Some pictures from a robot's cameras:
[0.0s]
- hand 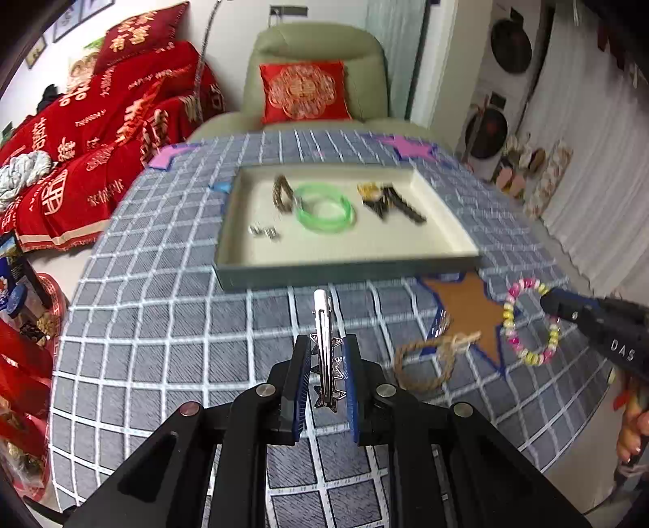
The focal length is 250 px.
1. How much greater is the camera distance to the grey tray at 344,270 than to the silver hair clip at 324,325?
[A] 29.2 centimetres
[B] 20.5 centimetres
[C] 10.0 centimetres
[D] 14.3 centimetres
[C] 10.0 centimetres
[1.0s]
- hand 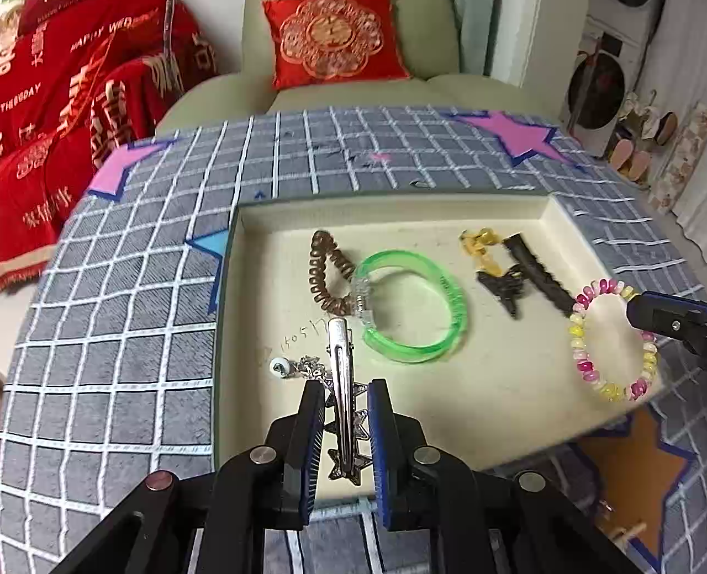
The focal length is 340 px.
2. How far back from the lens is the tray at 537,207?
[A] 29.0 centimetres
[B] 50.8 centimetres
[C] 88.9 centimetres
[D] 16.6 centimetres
[A] 29.0 centimetres
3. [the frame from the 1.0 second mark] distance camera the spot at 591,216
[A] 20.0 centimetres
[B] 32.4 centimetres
[B] 32.4 centimetres
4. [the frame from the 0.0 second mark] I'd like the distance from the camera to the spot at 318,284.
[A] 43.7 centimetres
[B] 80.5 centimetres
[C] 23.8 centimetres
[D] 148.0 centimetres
[C] 23.8 centimetres
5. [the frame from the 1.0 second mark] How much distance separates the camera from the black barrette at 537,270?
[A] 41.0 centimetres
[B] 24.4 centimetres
[B] 24.4 centimetres
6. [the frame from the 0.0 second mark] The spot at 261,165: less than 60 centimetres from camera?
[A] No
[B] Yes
[B] Yes
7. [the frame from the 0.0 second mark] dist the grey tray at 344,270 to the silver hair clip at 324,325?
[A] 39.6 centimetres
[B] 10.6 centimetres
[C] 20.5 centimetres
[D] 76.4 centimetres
[B] 10.6 centimetres
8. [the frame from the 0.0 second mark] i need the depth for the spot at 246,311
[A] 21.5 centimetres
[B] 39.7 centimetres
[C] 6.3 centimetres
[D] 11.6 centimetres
[A] 21.5 centimetres
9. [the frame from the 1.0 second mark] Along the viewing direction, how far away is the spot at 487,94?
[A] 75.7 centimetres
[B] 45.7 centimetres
[A] 75.7 centimetres
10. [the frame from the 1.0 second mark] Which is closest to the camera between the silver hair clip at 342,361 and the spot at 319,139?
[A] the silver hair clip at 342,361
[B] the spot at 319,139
[A] the silver hair clip at 342,361
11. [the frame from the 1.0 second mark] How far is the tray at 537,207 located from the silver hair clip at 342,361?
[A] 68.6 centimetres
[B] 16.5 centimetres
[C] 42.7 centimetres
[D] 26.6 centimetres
[D] 26.6 centimetres
